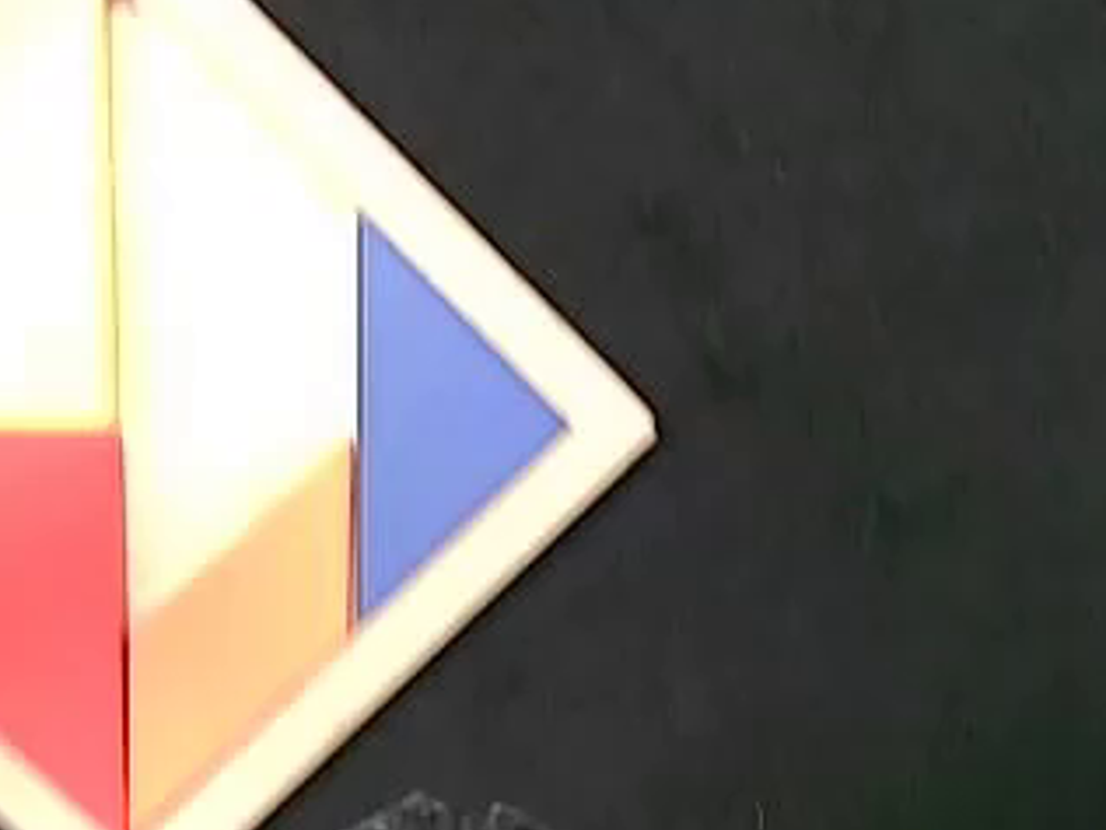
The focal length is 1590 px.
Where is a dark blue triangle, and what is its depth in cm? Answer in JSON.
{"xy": [456, 425], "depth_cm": 26.4}
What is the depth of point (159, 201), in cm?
25.5
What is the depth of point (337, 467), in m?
0.263
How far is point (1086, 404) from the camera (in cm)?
27.8
